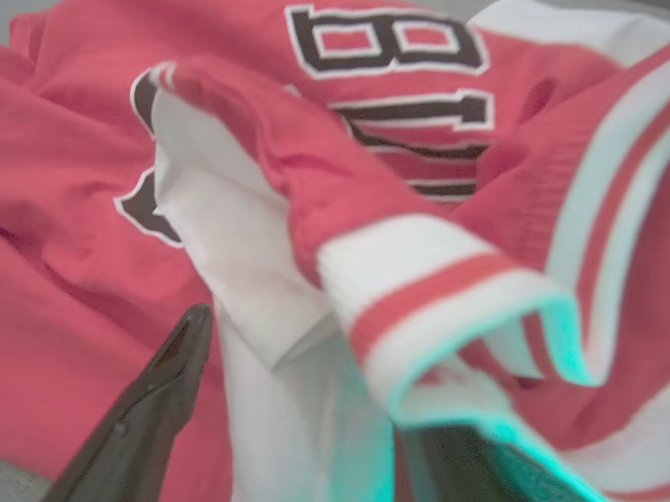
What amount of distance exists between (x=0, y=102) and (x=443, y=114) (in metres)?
0.192

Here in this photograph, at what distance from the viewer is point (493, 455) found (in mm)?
65

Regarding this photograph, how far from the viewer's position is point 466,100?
13.0 centimetres

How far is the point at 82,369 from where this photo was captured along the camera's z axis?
0.116 metres

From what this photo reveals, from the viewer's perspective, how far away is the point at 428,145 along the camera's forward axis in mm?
134

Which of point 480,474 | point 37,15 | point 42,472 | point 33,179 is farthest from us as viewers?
point 37,15

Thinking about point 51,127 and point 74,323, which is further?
point 51,127

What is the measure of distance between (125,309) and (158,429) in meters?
0.071

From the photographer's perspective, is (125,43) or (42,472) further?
(125,43)

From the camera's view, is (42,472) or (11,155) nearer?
(42,472)

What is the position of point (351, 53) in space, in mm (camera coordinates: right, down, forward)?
(5, -68, 139)

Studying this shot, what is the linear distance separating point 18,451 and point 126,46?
185mm

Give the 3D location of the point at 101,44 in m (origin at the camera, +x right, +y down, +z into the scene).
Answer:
(-0.117, -0.104, 0.184)

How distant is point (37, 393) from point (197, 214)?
0.301 feet

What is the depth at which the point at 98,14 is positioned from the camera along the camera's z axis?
0.189 meters

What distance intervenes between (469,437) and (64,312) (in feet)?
0.432

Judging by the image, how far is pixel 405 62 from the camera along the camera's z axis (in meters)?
0.135

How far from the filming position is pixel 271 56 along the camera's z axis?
14.8 centimetres

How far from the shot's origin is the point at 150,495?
0.199ft

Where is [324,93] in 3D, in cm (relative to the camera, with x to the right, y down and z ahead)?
(-0.4, -5.5, 14.0)

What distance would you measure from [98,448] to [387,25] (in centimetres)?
14.7

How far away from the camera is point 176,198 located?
11.5 cm

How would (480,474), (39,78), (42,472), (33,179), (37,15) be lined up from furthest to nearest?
(37,15) > (39,78) > (33,179) > (42,472) > (480,474)
